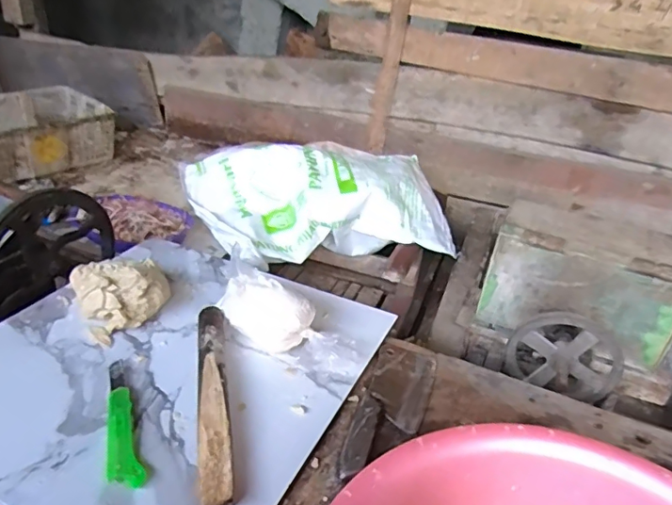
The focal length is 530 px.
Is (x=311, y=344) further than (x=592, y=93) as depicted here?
No

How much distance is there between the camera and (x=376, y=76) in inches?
68.06

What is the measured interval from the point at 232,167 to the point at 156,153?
55.6cm

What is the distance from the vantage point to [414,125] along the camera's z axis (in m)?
1.769

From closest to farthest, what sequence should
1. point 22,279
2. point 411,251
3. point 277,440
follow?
point 277,440 < point 22,279 < point 411,251

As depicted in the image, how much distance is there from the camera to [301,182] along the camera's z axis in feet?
4.576

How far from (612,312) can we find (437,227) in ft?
1.614

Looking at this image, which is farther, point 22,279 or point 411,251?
point 411,251

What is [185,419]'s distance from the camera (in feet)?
2.073

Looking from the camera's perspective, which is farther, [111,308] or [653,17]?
[653,17]

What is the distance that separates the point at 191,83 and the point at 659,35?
4.951 feet

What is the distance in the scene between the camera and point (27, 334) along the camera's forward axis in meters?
0.739

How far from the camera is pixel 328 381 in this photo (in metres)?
0.704

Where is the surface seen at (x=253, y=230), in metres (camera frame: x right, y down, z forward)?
(-0.206, -0.055, 1.326)

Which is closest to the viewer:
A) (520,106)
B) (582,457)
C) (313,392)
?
(582,457)

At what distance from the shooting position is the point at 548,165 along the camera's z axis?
1.652 meters

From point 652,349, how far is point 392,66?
1128mm

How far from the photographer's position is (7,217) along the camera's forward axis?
2.606 ft

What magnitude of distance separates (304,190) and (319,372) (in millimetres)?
706

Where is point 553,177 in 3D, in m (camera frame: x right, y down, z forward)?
(0.678, -0.233, 1.650)

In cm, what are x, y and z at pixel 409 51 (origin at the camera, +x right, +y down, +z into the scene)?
(23.0, -62.6, 165.1)

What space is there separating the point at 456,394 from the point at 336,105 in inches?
50.80

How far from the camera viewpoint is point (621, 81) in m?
1.513
